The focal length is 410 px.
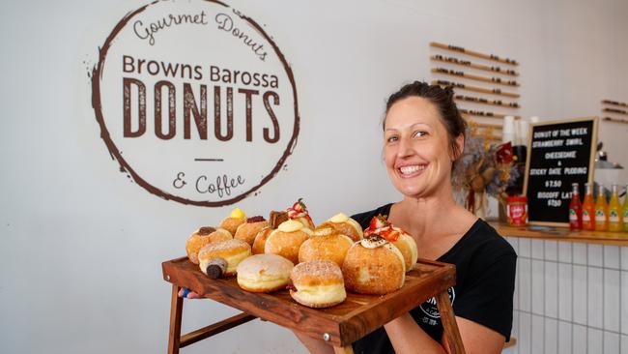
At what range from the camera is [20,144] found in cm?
150

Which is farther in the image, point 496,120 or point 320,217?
point 496,120

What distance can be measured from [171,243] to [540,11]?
351 centimetres

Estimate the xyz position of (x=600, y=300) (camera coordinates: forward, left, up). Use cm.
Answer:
(209, -144, -62)

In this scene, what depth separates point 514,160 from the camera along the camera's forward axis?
266cm

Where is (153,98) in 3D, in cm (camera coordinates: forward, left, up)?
(176, 68, 33)

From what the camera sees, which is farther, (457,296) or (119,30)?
(119,30)

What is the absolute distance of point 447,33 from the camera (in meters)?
2.88

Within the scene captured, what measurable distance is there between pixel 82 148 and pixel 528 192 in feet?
8.02

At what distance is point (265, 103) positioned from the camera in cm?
206

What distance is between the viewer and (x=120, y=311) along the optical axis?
5.55 ft

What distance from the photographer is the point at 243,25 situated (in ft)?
6.56

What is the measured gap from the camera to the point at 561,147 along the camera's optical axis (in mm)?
2477

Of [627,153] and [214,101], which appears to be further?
[627,153]

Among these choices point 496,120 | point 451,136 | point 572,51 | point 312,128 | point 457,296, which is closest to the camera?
point 457,296

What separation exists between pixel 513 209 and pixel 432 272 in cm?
195

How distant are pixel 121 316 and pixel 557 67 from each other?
3.85 meters

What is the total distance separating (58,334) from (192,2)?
4.82 feet

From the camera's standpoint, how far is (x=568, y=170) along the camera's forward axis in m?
2.43

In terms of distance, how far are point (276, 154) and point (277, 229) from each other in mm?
1323

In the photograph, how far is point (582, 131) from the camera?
7.89 feet

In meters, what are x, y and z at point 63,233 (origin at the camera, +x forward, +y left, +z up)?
(1.57, 0.95, -0.21)

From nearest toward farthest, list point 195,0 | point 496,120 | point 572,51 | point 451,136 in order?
point 451,136, point 195,0, point 496,120, point 572,51
